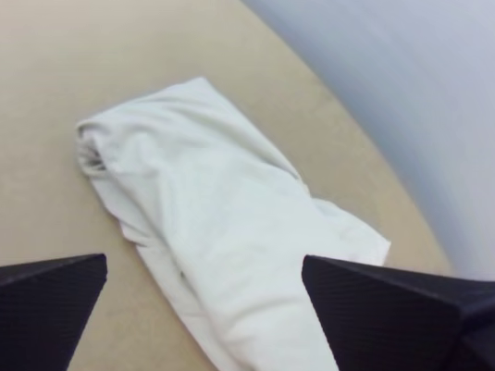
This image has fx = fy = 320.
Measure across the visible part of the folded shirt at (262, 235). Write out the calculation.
True size ~ 13.6 cm
Edges: (171, 306), (312, 197)
Size in the image = sqrt((312 - 171)**2 + (306 - 197)**2) = 178 px
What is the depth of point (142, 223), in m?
0.230
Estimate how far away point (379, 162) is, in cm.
36.9
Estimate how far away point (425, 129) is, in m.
0.348
